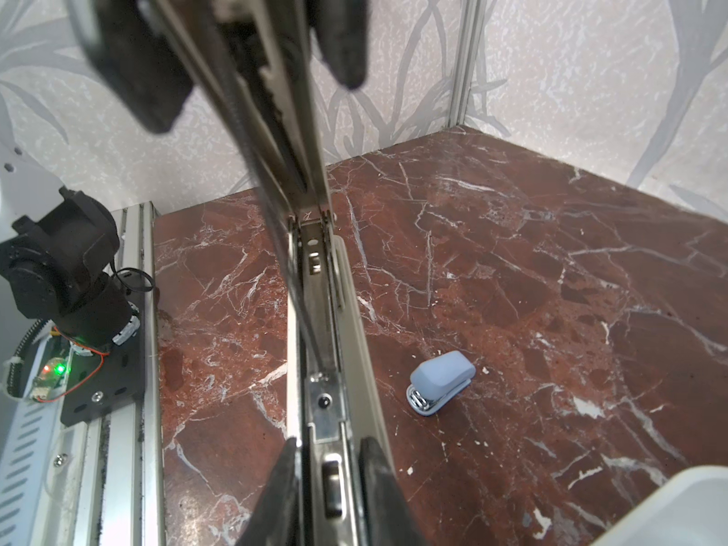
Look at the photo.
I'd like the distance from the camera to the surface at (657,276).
39.4 cm.
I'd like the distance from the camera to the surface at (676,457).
25.7 cm.
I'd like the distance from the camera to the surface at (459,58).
72.9 cm.
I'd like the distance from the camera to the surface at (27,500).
21.2 cm.
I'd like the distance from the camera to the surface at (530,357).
31.5 cm.
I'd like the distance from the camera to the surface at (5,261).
21.3 cm.
